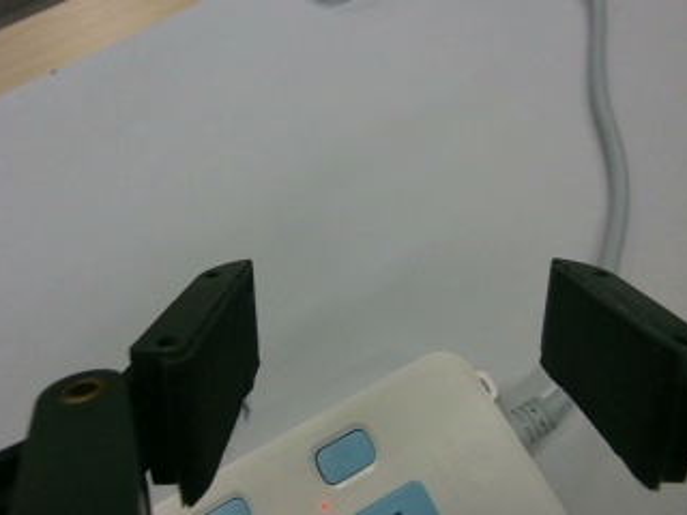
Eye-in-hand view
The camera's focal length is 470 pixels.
Operator: Can you see a power strip? True or false?
Robot: True.
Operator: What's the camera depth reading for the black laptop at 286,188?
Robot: No black laptop in view, so I can't say.
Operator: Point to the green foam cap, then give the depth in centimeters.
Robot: I can't see the green foam cap here.
